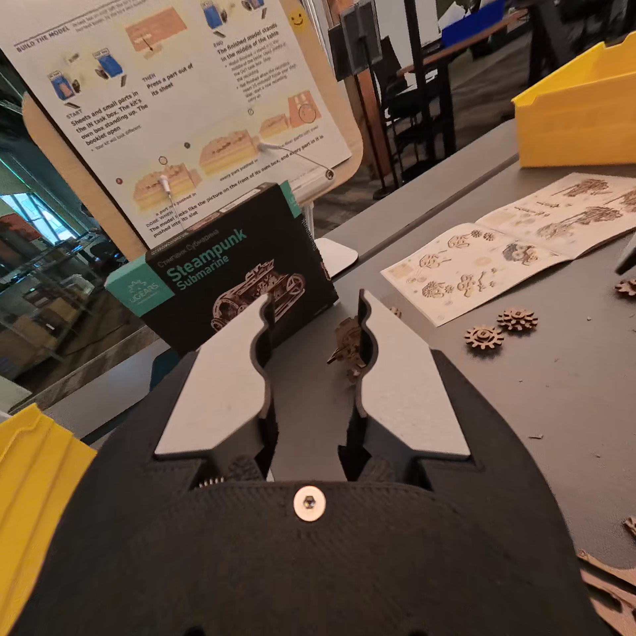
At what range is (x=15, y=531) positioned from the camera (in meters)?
0.208

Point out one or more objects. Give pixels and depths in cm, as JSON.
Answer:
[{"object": "black kit box", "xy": [234, 272], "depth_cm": 28.6}, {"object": "instruction board", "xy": [172, 103], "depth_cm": 30.1}, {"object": "partly built model", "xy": [345, 344], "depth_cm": 23.5}]

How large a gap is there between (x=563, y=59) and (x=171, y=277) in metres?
1.290

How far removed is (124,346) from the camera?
2474 millimetres

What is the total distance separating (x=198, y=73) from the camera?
0.302 meters

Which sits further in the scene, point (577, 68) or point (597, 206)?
point (577, 68)

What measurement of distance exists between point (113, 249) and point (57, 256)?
872 millimetres

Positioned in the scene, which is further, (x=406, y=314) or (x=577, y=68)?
(x=577, y=68)

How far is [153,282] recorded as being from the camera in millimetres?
253

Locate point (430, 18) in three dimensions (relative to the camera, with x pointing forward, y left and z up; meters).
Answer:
(4.181, -1.762, 4.700)

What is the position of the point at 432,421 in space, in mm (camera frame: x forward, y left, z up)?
(69, -30, -27)

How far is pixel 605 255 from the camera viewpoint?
26.0cm

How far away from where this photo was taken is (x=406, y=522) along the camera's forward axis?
0.048 m

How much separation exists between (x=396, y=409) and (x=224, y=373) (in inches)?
2.08

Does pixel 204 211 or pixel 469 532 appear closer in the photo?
pixel 469 532

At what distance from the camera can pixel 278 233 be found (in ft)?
0.961

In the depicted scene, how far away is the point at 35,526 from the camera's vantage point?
0.222 meters

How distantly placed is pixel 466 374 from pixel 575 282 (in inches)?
5.64
